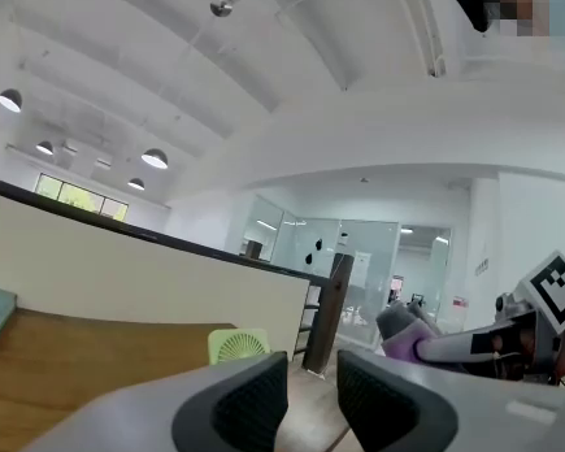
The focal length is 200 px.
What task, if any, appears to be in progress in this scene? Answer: The task is not clear from this single image, as no manipulation is plainly under way.
Find which of the fan at 238,346 and pixel 321,127 lies farther from the camera. Answer: Pixel 321,127
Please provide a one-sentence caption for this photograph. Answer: A wide-angle view from a gripper shows a bright white room with hanging lamps and glass partitions.
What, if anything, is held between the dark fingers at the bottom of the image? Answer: Nothing visible.
Determine the additional camera distance of pixel 187,143 over pixel 147,359. Answer: ~453cm
Does pixel 333,276 appear deeper in the image than pixel 239,104? Answer: No
